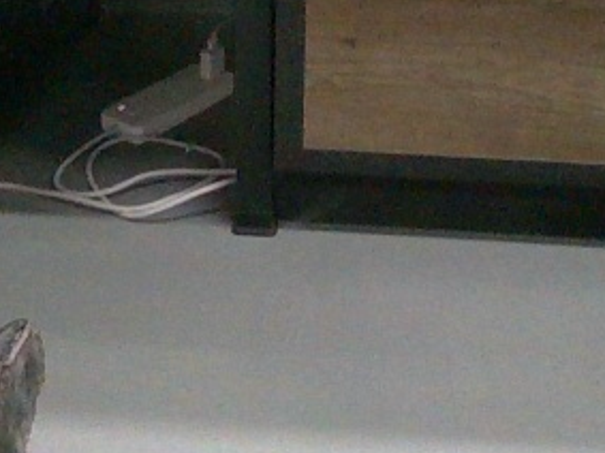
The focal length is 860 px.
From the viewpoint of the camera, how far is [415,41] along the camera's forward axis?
87.1 cm

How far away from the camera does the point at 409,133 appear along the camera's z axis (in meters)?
0.933

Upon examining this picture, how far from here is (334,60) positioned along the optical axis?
892 millimetres

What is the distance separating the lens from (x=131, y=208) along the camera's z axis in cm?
99.8

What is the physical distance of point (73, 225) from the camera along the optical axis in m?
0.994

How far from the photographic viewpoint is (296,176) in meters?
0.996

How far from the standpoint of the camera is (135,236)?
966 mm
